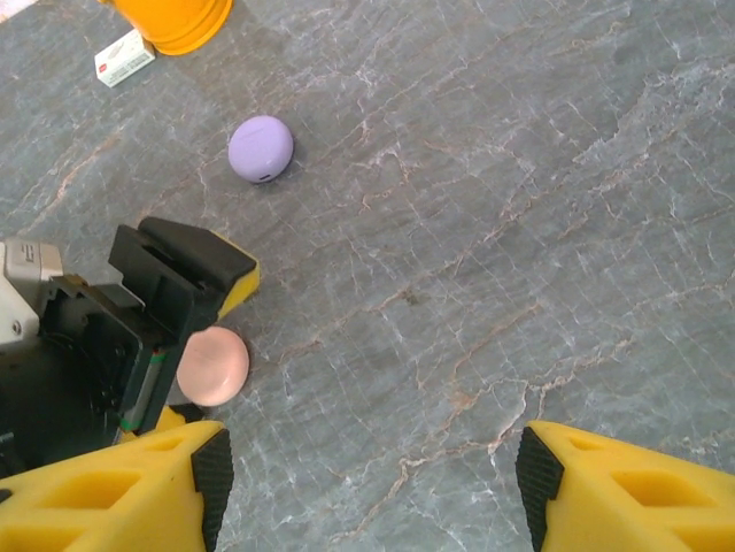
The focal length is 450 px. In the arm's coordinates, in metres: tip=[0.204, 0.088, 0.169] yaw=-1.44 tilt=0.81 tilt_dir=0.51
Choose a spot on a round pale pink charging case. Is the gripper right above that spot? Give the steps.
Round pale pink charging case: at (213, 370)
Spot straight below the gripper: (482, 420)
Offset right in the image ≈ -0.162 m
Offset up in the image ≈ 0.028 m
Image right, in the arm's axes = (cos(yaw), sin(yaw)) = (cos(-1.44), sin(-1.44)) = (0.130, -0.991)
Image up, in the arm's axes = (-sin(yaw), cos(yaw)) = (0.991, 0.130)
Move = offset right × image right + offset up × image up = -0.162 × (0.130, -0.991) + 0.028 × (0.991, 0.130) = (0.007, 0.164) m
Goal = tip + move = (0.204, 0.088) + (0.007, 0.164) = (0.211, 0.252) m
Distance to move = √(0.007² + 0.164²) = 0.164 m
Lined up (within 0.02 m)? 0.164 ≥ 0.02, so no
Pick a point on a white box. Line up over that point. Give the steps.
White box: at (129, 54)
Spot straight below the gripper: (482, 420)
Offset right in the image ≈ -0.290 m
Offset up in the image ≈ 0.311 m
Image right, in the arm's axes = (cos(yaw), sin(yaw)) = (cos(-1.44), sin(-1.44)) = (0.130, -0.991)
Image up, in the arm's axes = (-sin(yaw), cos(yaw)) = (0.991, 0.130)
Move = offset right × image right + offset up × image up = -0.290 × (0.130, -0.991) + 0.311 × (0.991, 0.130) = (0.271, 0.328) m
Goal = tip + move = (0.204, 0.088) + (0.271, 0.328) = (0.475, 0.416) m
Distance to move = √(0.271² + 0.328²) = 0.425 m
Lined up already (within 0.02 m)? 0.425 ≥ 0.02, so no
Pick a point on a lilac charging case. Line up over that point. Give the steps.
Lilac charging case: at (261, 146)
Spot straight below the gripper: (482, 420)
Offset right in the image ≈ -0.137 m
Offset up in the image ≈ 0.180 m
Image right, in the arm's axes = (cos(yaw), sin(yaw)) = (cos(-1.44), sin(-1.44)) = (0.130, -0.991)
Image up, in the arm's axes = (-sin(yaw), cos(yaw)) = (0.991, 0.130)
Move = offset right × image right + offset up × image up = -0.137 × (0.130, -0.991) + 0.180 × (0.991, 0.130) = (0.161, 0.159) m
Goal = tip + move = (0.204, 0.088) + (0.161, 0.159) = (0.365, 0.247) m
Distance to move = √(0.161² + 0.159²) = 0.226 m
Lined up already (within 0.02 m)? 0.226 ≥ 0.02, so no
